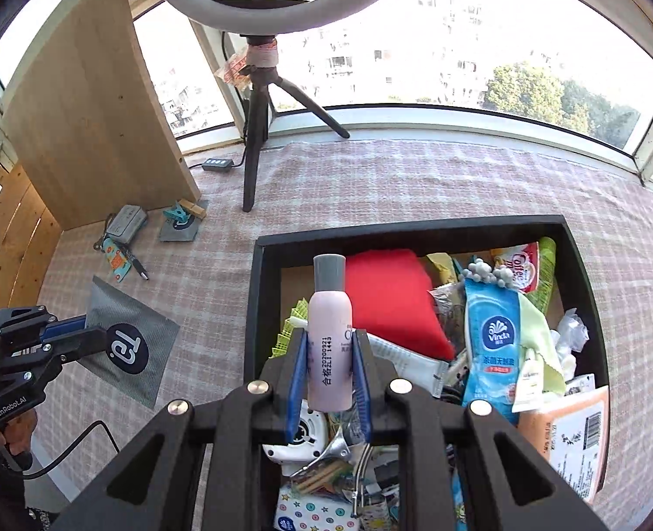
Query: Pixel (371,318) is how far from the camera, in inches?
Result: I'd estimate 7.7 inches.
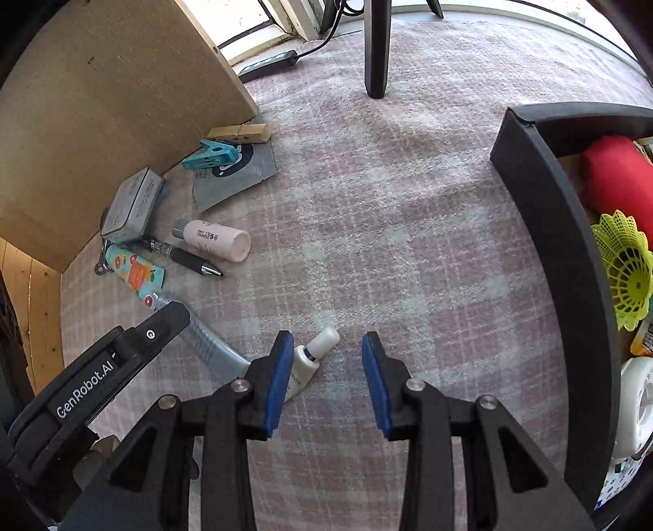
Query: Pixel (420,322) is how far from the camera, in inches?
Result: I'd estimate 4.8 inches.
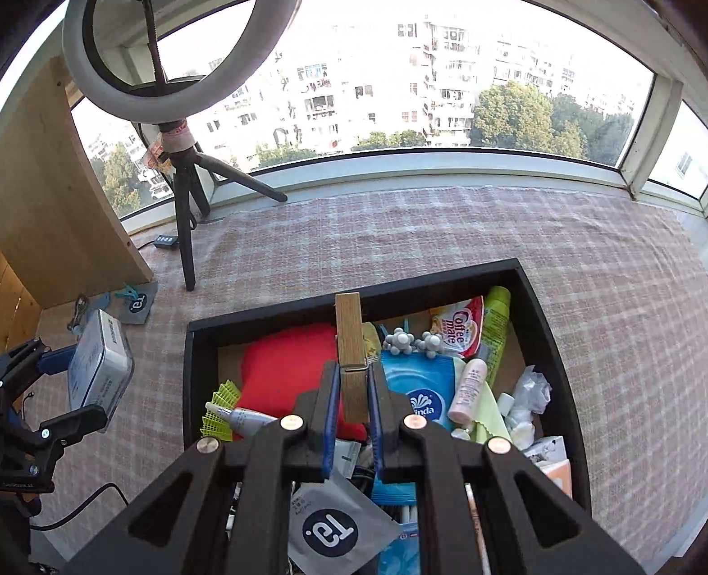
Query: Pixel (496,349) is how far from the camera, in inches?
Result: I'd estimate 9.0 inches.
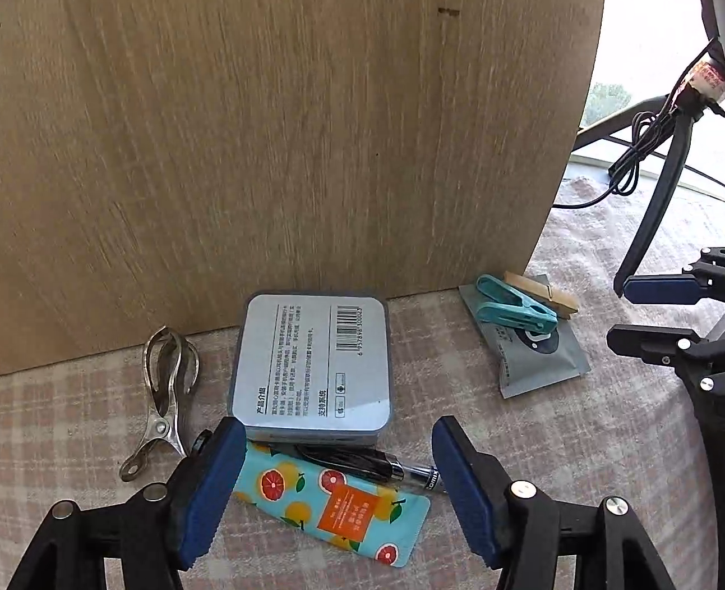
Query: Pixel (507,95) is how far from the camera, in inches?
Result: I'd estimate 4.6 inches.
